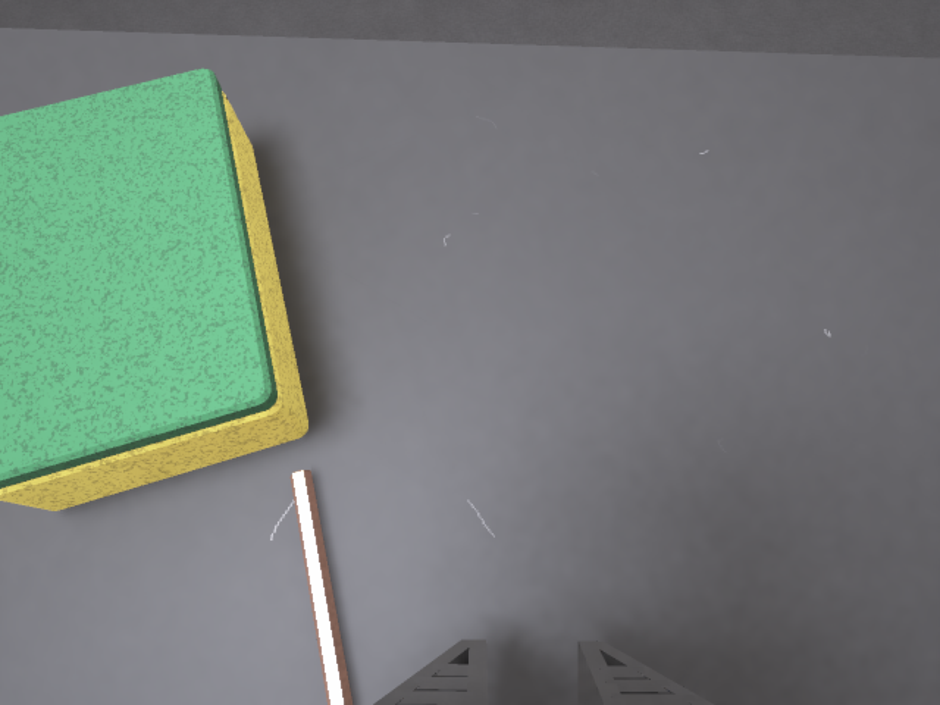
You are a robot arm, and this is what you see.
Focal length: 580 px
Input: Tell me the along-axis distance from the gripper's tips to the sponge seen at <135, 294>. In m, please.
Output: roughly 0.019m
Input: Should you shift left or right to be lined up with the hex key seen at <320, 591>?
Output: left
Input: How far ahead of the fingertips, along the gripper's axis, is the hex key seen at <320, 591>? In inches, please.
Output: roughly 0.7in
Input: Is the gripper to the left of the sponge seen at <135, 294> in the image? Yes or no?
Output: no
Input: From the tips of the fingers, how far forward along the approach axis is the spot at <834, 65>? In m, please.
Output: roughly 0.086m
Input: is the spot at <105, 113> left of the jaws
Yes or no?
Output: yes
